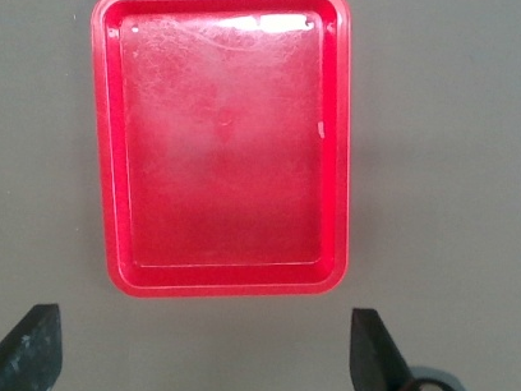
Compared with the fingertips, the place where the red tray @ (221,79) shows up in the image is higher.
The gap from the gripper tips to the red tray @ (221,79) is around 39.5 cm.
